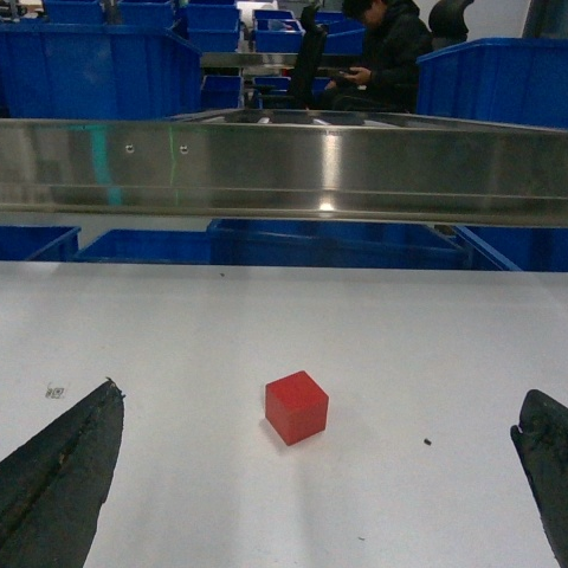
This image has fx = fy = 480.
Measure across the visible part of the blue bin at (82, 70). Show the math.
Actual size ≈ 42.6 cm
Opposite edges: (7, 69), (199, 74)
Apparent size = √((199 - 7)² + (74 - 69)²) = 192 px
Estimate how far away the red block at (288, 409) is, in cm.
37.3
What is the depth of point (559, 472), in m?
0.087
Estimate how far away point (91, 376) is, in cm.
41.6
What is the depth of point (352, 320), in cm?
50.4
